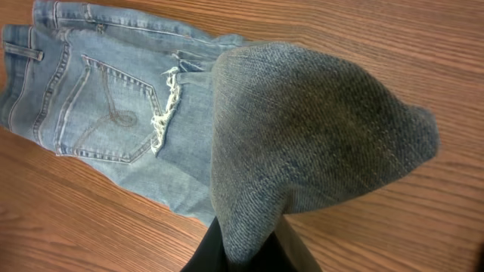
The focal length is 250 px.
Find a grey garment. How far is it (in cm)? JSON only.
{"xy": [320, 138], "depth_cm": 6.9}
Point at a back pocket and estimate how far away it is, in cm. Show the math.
Position in the image: (104, 131)
Endpoints: (98, 159), (126, 74)
Size in the image = sqrt((126 - 98)^2 + (159 - 74)^2) = 89 px
Real size: about 12.4 cm
Distance from the camera = focal length * real size / size in the image = 250 * 12.4 / 89 = 34.8 cm
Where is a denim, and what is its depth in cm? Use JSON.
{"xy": [249, 131], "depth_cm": 7.6}
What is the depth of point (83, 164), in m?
0.372
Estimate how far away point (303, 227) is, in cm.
28.9
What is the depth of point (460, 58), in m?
0.247
